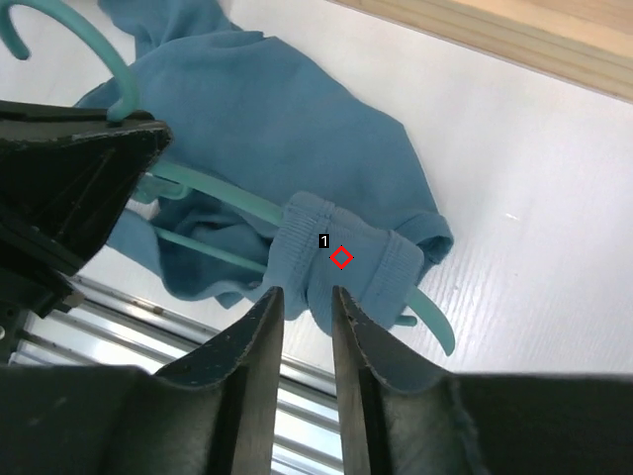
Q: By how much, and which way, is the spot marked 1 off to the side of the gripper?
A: 17 mm right
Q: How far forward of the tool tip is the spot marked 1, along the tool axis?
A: 39 mm
